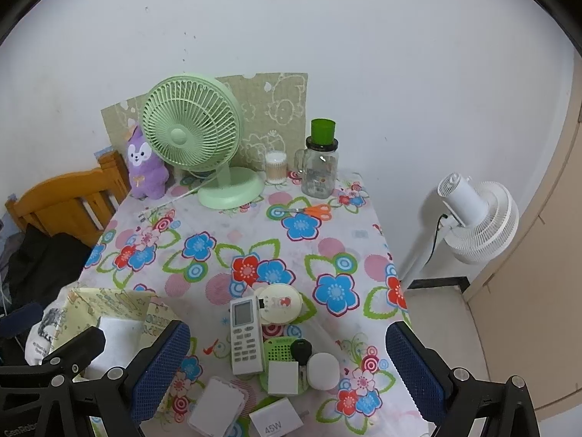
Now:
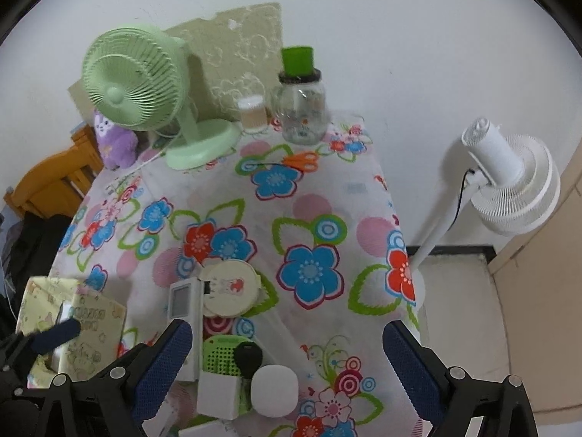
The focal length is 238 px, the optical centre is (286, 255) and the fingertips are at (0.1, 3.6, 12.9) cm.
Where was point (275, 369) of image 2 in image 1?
[322, 355]
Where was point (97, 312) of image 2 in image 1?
[165, 322]
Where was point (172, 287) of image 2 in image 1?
[232, 303]
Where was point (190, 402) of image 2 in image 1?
[253, 392]
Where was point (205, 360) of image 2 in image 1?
[266, 356]
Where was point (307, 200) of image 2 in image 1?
[327, 242]
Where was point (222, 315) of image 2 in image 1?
[276, 323]
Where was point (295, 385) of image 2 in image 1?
[337, 365]
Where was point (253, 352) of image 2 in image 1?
[305, 346]
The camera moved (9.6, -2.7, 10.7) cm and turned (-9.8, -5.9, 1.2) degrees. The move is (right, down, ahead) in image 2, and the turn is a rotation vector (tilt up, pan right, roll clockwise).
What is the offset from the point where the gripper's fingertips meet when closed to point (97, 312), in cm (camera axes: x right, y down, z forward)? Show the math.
In image 1: (165, 322)
Lens distortion: too large to triangulate
Depth ≈ 21.8 cm
Right of the camera ≈ -23.5 cm
Down from the camera ≈ 7.1 cm
Offset = (right, down, depth) − fingertips = (-23.5, 7.1, 21.8) − (0.1, 3.6, 12.9) = (-23.6, 3.5, 8.9) cm
Is that point where the fingertips would close? no
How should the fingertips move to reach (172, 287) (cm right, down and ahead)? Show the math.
In image 1: (232, 303)
Lens distortion: too large to triangulate
Depth ≈ 26.9 cm
Right of the camera ≈ -14.1 cm
Down from the camera ≈ 4.0 cm
Offset = (right, down, depth) − fingertips = (-14.1, 4.0, 26.9) − (0.1, 3.6, 12.9) = (-14.2, 0.4, 14.0) cm
Is that point where the fingertips would close? no
